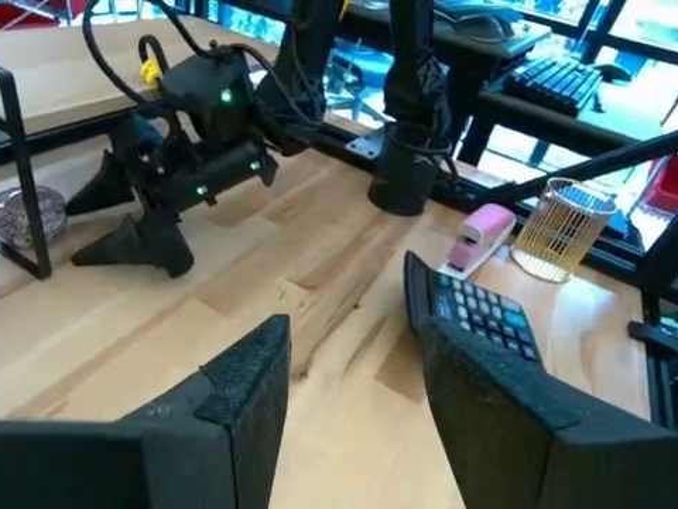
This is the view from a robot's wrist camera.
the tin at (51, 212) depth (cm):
42.7
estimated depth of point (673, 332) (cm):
58.9
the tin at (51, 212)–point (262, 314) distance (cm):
23.1
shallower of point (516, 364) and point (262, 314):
point (516, 364)
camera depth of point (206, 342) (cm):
39.0
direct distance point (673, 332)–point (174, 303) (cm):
59.1
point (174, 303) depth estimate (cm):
41.8
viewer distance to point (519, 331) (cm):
47.2
